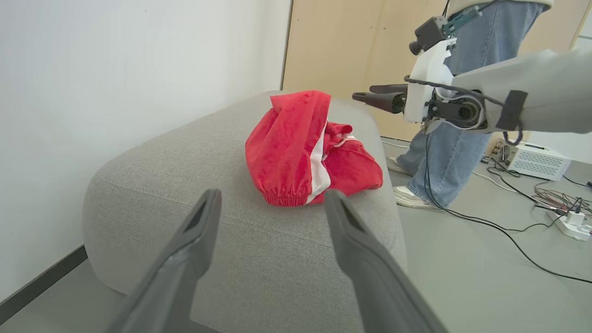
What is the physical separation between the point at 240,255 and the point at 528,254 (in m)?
1.161

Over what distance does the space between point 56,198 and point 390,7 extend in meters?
2.080

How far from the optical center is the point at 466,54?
876 millimetres

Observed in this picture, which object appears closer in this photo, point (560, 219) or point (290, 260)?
point (290, 260)

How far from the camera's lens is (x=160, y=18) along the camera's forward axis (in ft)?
2.412

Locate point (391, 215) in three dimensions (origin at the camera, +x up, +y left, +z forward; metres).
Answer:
(-0.084, -0.164, 0.453)

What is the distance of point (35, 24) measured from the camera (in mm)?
450

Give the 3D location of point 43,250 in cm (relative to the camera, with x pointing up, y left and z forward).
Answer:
(-20.4, 61.1, 55.6)

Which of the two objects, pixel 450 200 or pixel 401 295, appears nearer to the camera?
pixel 401 295

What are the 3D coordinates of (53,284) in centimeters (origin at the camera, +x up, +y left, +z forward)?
(-30.3, 62.3, 58.6)

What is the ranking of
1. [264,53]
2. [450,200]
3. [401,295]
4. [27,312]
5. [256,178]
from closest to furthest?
1. [401,295]
2. [256,178]
3. [27,312]
4. [450,200]
5. [264,53]

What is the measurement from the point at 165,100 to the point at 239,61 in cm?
53.7

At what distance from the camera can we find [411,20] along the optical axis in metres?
1.822

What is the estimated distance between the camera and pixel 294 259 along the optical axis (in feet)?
1.226

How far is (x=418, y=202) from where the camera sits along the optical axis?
1.187 m

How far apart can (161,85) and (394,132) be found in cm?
167.7

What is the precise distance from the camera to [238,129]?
0.632 m

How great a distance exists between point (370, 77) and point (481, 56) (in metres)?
1.190

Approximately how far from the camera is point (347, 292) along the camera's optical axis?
36.9cm

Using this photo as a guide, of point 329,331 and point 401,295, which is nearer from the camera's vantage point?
point 401,295

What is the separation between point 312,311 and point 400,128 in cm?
183.9

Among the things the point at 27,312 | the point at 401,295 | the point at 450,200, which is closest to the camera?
the point at 401,295

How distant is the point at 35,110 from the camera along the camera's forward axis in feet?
1.599
